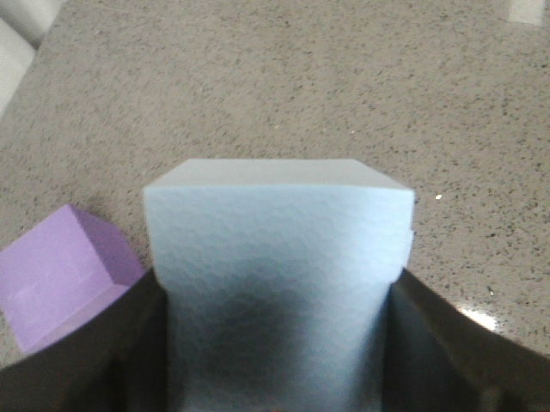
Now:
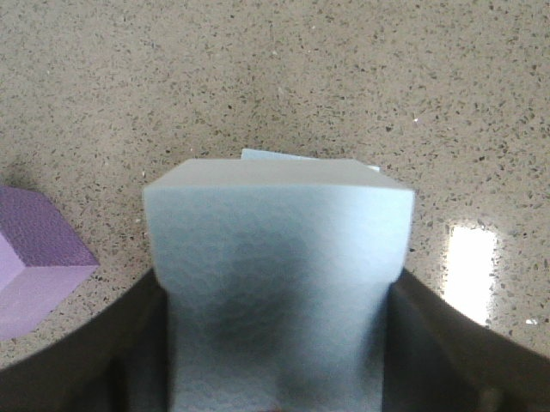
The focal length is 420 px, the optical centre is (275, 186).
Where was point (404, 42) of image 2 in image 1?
[431, 133]
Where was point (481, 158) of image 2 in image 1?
[492, 234]
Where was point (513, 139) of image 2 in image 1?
[520, 222]
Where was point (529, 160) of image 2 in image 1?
[533, 240]
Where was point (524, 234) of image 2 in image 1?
[527, 303]
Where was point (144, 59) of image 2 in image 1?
[215, 124]
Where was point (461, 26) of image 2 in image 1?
[478, 125]
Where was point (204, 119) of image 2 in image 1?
hidden
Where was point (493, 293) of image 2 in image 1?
hidden
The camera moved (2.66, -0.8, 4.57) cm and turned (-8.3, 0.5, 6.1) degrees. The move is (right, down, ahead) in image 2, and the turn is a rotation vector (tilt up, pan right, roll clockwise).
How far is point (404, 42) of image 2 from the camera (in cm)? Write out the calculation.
Same point in image 1: (431, 133)
Lens distortion: small
With the camera's turn undone = (431, 133) rotated by (8.3, -0.5, -6.1) degrees = (422, 53)
Parallax in x = 422 − 404 = 18 px
Pixels from centre = 422 − 275 = 147 px
Depth = (focal length × move right − pixels from centre × move ahead) ÷ parallax = (420 × 2.66 − 147 × 4.57) ÷ 18 = (1117.2 − 671.79) ÷ 18 = 445.41 ÷ 18 = 24.7 cm
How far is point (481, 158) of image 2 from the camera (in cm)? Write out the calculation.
Same point in image 1: (492, 234)
Lens distortion: small
With the camera's turn undone = (492, 234) rotated by (8.3, -0.5, -6.1) degrees = (488, 150)
Parallax in y = 150 − 158 = -8 px, too small to triangulate
Depth by eye ≈ 22.6 cm
